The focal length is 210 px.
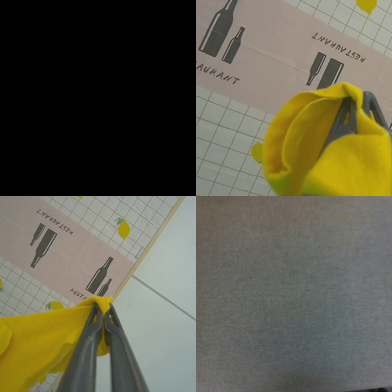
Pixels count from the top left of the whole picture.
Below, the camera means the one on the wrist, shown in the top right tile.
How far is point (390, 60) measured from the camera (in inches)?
22.87

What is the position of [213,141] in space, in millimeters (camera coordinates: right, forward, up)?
(-207, 625, -116)

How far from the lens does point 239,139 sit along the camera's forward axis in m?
0.621

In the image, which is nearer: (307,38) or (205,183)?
(307,38)

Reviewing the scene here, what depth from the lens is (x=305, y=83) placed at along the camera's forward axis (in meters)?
0.598

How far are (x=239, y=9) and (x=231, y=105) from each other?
25.8 cm

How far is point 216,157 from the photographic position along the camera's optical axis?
0.628 m

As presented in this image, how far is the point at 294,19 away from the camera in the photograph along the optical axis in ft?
1.907

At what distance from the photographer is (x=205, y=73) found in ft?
1.993

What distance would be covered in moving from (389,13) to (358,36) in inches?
5.05

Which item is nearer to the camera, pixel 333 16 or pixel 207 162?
pixel 333 16

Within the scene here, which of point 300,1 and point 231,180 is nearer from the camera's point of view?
point 300,1

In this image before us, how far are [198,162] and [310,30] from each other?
46.7cm

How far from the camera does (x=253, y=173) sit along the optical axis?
0.628m

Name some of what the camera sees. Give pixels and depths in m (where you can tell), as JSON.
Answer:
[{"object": "garment", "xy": [339, 167]}, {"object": "lemon-and-bottle wall covering", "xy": [209, 45], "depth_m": 0.599}]

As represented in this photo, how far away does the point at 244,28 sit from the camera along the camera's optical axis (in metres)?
0.590

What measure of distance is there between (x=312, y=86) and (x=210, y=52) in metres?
0.278

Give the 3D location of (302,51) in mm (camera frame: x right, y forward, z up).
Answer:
(24, 589, 134)
